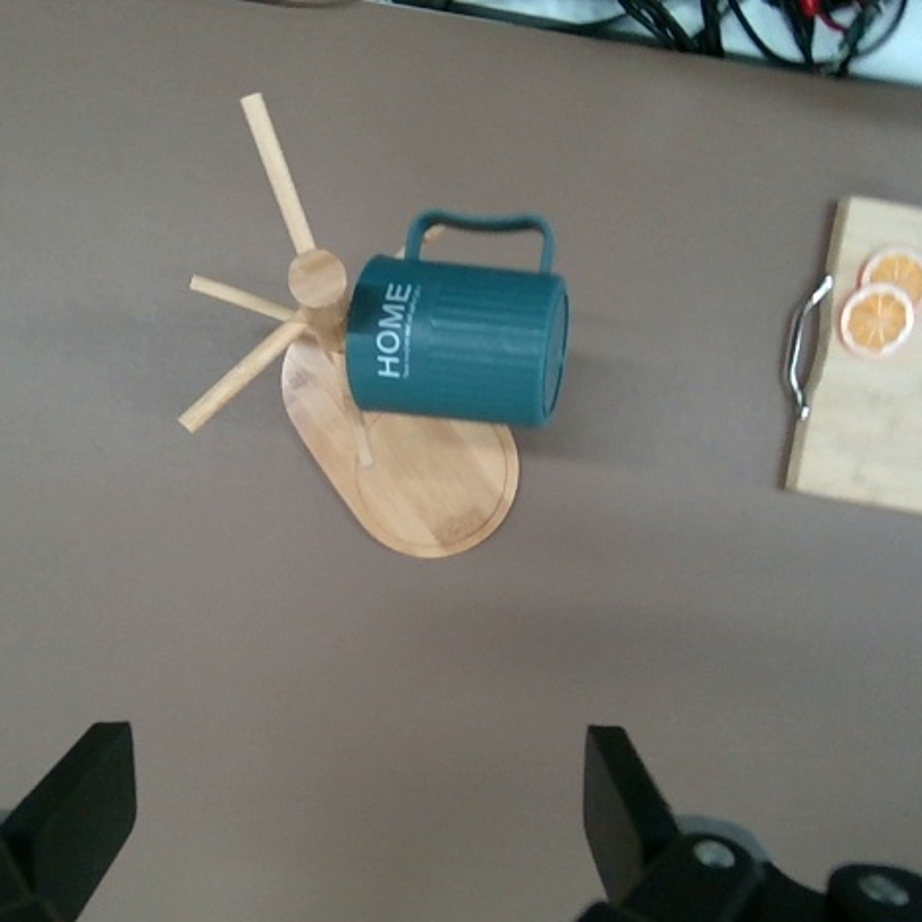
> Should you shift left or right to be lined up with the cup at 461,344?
Right.
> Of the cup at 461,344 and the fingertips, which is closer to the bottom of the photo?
The fingertips.
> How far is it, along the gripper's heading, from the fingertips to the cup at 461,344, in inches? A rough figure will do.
8 inches.
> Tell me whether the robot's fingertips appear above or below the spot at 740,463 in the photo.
Below.
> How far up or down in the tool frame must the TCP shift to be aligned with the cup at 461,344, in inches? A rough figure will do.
Up 4 inches.
